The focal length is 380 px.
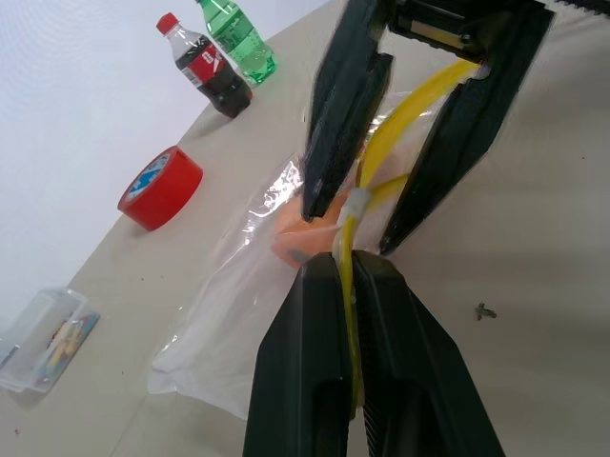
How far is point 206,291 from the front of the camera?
282mm

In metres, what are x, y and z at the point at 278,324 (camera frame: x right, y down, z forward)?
(-0.005, 0.018, 0.071)

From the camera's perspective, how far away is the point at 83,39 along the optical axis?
0.609 metres

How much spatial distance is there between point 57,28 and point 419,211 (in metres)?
0.713

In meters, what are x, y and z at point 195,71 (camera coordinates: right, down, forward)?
(-0.153, -0.224, 0.523)

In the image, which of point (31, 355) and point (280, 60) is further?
point (280, 60)

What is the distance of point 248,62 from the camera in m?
0.584

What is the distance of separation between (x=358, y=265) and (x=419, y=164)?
0.040 m

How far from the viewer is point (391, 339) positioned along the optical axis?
0.207 feet

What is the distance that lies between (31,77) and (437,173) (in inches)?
26.86

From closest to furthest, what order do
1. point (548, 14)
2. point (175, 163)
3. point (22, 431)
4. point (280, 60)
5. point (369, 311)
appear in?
point (369, 311) → point (548, 14) → point (22, 431) → point (175, 163) → point (280, 60)

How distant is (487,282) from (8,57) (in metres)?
0.702

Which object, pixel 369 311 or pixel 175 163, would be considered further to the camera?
pixel 175 163

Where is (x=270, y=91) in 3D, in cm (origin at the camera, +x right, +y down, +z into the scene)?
(-5.1, -20.4, 54.7)

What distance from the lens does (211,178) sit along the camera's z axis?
0.477m

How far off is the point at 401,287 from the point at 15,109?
685 mm

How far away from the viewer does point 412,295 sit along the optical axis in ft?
0.236

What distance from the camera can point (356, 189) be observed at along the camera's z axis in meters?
0.100

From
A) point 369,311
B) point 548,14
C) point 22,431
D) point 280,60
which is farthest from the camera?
point 280,60

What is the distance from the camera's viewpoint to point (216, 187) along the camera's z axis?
44.2cm

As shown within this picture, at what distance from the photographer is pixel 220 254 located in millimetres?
312

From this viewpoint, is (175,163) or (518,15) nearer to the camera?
(518,15)

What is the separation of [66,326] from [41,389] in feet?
0.211
